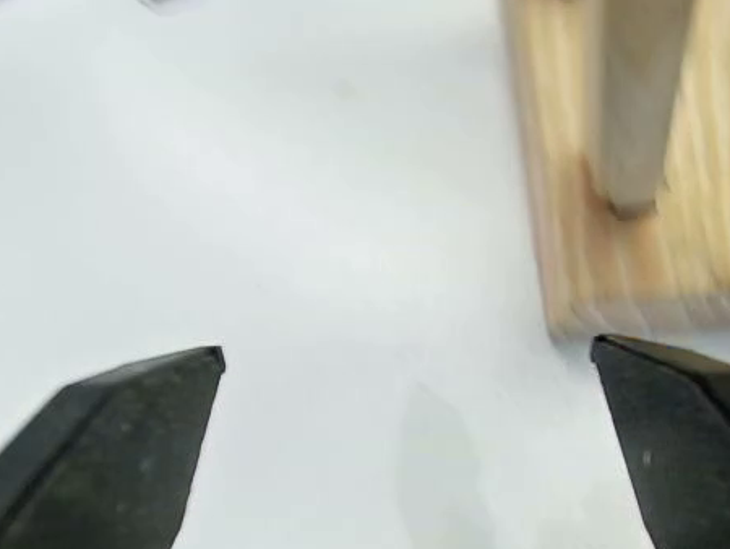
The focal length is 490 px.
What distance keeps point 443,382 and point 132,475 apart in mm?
125

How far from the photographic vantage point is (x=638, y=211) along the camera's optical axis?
170 mm

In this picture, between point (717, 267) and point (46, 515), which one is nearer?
point (46, 515)

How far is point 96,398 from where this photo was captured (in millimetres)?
64

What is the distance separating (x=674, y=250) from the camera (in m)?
0.16

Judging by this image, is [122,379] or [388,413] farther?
[388,413]

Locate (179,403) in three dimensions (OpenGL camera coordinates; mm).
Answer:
(-32, -22, -82)

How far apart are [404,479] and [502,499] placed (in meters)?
0.03

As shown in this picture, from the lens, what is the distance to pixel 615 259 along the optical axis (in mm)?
165

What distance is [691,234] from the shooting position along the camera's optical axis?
0.17 m

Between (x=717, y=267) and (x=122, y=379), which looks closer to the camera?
(x=122, y=379)

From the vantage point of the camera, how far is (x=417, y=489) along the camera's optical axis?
154 millimetres

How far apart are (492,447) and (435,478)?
0.02 metres

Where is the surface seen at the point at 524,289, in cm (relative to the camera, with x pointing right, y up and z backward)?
(6.2, -0.6, -19.1)

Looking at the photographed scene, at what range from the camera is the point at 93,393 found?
2.58 inches

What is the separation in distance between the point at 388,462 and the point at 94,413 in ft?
0.38

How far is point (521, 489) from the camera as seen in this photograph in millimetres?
149

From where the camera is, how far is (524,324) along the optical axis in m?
0.18

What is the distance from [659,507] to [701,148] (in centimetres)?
15.9

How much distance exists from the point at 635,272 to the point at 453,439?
81 millimetres

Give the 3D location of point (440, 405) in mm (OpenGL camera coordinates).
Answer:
(27, -47, -170)
